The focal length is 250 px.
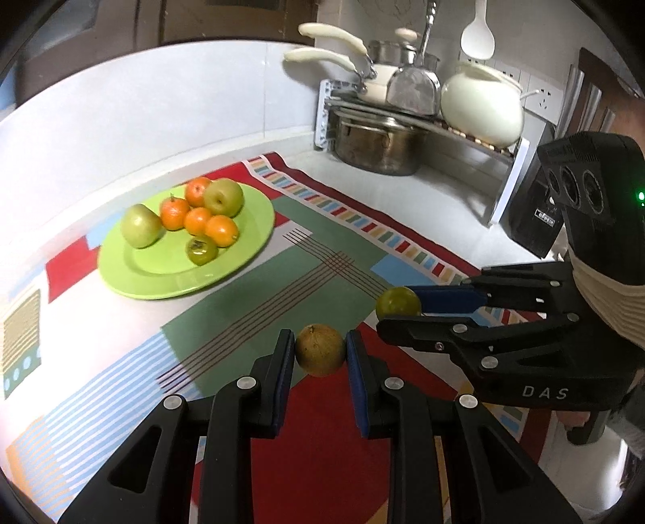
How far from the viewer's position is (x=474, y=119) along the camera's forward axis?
26.9cm

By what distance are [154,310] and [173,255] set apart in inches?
2.73

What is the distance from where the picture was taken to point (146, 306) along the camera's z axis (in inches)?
7.40

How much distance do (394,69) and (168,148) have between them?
1.323 feet

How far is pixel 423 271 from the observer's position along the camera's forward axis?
0.253m

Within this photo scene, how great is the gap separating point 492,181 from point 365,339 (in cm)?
52.6

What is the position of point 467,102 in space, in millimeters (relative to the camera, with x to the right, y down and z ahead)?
(225, -261, 258)

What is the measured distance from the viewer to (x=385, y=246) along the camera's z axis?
0.909ft

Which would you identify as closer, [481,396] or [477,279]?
[481,396]

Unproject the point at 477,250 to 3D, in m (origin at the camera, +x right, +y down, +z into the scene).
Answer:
(0.221, -0.032, 0.296)

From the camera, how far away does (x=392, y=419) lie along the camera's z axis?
0.221ft

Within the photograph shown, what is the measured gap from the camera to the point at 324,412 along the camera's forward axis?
14.6 cm

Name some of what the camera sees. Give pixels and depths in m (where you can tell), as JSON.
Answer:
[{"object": "green plate", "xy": [161, 274], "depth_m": 0.209}, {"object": "small green persimmon-like fruit", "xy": [200, 250], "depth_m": 0.210}, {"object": "dish rack", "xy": [403, 117], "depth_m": 0.343}, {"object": "small brownish-yellow fruit", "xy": [321, 350], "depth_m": 0.112}, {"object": "black box", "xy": [532, 226]}]

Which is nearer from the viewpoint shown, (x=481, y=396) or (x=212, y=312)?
(x=481, y=396)

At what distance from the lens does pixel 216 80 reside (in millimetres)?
278

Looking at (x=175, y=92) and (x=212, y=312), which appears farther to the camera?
(x=175, y=92)

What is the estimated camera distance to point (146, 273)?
0.207 meters

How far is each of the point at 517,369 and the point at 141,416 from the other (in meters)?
0.217
